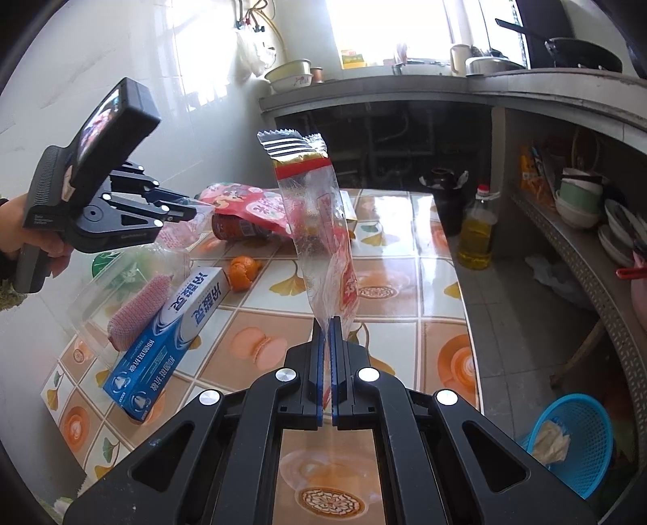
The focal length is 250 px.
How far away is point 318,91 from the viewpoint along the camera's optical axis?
863mm

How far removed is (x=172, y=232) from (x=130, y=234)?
0.451 ft

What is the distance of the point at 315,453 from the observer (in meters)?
0.13

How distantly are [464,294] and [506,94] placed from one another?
70.8 cm

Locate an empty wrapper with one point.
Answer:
(319, 225)

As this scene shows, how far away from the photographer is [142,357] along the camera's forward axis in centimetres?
17.5

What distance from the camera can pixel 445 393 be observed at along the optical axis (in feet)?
0.21

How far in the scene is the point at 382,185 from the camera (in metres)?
1.39

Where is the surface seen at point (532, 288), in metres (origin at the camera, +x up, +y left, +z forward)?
(-0.079, -0.804, 0.748)

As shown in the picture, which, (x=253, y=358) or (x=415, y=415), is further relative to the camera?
(x=253, y=358)

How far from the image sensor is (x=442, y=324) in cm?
20.4

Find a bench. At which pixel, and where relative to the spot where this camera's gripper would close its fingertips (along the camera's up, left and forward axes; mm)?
(396,306), offset (-1, -63, 103)

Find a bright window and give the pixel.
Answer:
(387,28)

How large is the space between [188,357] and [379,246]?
266mm

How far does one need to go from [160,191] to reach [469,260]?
102.9 centimetres

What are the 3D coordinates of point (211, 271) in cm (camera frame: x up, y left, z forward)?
(-0.4, 14.1, 27.1)

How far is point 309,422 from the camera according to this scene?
0.217 feet

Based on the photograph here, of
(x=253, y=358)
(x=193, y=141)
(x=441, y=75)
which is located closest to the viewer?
(x=253, y=358)

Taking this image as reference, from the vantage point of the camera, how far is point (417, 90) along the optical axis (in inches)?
30.79

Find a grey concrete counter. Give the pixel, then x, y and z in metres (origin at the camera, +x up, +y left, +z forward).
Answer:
[445,82], at (0.755, -0.464, 0.721)

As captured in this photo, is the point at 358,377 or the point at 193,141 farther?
the point at 193,141
